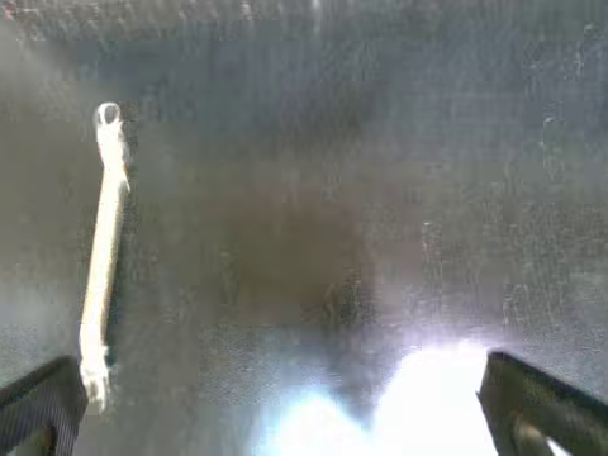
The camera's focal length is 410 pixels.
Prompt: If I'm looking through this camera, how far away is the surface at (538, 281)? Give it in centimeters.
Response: About 26.0 cm

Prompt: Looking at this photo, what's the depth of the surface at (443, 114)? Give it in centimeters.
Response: About 29.4 cm

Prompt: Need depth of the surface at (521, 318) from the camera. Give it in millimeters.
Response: About 256 mm

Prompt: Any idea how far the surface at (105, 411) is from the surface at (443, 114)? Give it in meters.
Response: About 0.309 m

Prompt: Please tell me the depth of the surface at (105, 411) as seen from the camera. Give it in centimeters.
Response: About 26.7 cm

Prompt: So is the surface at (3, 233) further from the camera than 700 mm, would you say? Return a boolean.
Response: False

